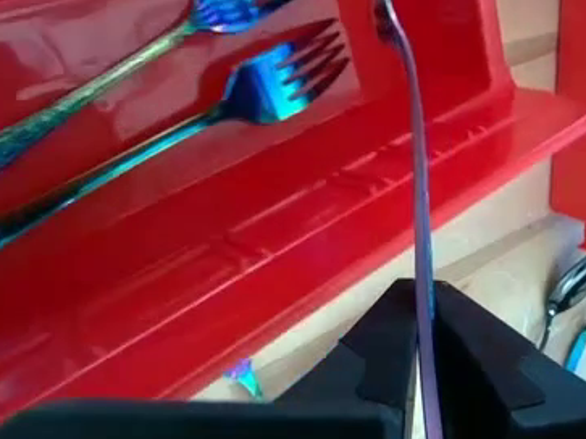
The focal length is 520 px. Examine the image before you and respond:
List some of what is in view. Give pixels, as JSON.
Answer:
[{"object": "iridescent fork", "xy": [420, 186]}]

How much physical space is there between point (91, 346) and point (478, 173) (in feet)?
0.405

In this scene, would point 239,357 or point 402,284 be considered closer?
point 402,284

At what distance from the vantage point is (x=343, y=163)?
0.192m

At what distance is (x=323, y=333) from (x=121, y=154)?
0.416 feet

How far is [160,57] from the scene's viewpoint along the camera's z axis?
194mm

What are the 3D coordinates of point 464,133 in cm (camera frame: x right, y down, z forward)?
(6.6, -3.3, 19.4)

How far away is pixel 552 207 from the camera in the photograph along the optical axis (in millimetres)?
333

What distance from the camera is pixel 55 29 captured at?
0.582 feet

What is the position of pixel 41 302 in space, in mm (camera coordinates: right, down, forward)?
(-72, 24, 164)

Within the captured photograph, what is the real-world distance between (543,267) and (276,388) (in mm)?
208

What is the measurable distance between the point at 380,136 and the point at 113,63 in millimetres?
99

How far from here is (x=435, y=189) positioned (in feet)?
0.541

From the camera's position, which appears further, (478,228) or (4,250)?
(478,228)

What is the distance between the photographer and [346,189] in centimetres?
17.5

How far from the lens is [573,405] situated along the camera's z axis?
0.054 metres

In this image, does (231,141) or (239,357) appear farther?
(231,141)

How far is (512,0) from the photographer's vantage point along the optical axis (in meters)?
0.273
